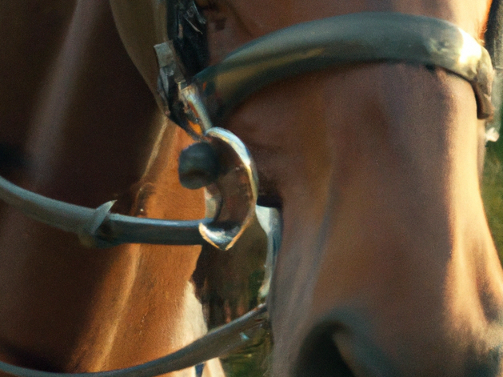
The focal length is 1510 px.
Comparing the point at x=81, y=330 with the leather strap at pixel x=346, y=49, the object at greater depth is the point at x=81, y=330.
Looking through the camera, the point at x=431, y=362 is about 86 cm away.
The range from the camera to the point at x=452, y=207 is 88 cm.
